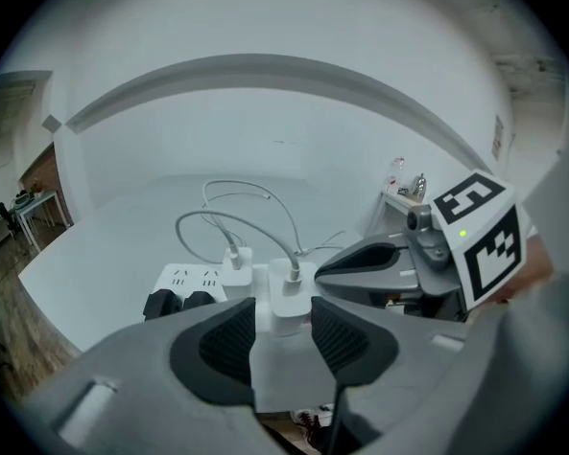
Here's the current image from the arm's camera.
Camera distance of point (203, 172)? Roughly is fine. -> Approximately 946 millimeters
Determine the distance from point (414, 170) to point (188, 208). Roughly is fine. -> Approximately 1606 millimeters
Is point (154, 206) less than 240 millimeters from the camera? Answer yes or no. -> No
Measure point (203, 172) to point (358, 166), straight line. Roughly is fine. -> Approximately 1136 millimeters
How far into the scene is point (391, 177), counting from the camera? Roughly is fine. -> Approximately 966 millimeters
